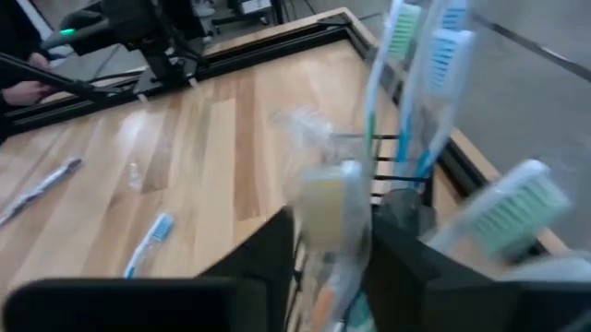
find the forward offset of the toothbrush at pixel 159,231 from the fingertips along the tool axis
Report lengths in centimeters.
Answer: 18.7 centimeters.
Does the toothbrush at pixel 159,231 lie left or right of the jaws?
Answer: Left.
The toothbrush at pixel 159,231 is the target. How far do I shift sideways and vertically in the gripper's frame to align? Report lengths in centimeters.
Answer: Left: 16.1 centimeters / down: 12.7 centimeters.
